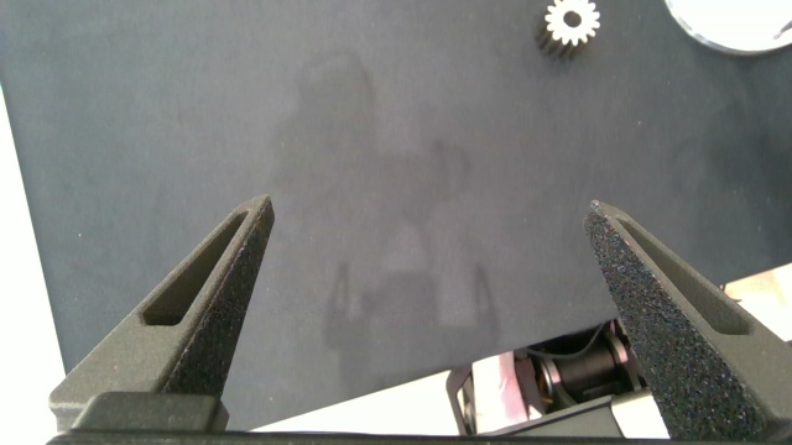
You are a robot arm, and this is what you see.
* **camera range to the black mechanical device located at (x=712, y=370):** 7.2 cm
